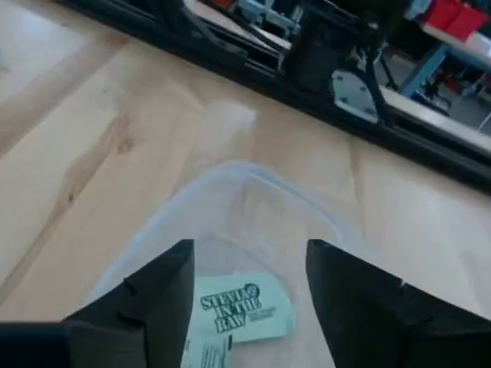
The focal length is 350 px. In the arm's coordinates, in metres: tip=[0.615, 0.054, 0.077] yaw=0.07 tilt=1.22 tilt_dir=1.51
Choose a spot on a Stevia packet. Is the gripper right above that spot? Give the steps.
Stevia packet: pixel (240, 307)
Spot straight below the gripper: (191, 338)
Offset right in the image ≈ 0.024 m
Offset up in the image ≈ 0.020 m
Image right, in the arm's axes = (cos(yaw), sin(yaw)) = (cos(0.07), sin(0.07)) = (0.998, 0.070)
Image up, in the arm's axes = (-sin(yaw), cos(yaw)) = (-0.070, 0.998)
Move = offset right * image right + offset up * image up = 0.024 * (0.998, 0.070) + 0.020 * (-0.070, 0.998) = (0.023, 0.022) m
Goal = tip + move = (0.615, 0.054) + (0.023, 0.022) = (0.638, 0.076) m
Length of the move = sqrt(0.023^2 + 0.022^2) = 0.032 m
Lined up (within 0.02 m)? 0.032 >= 0.02, so no
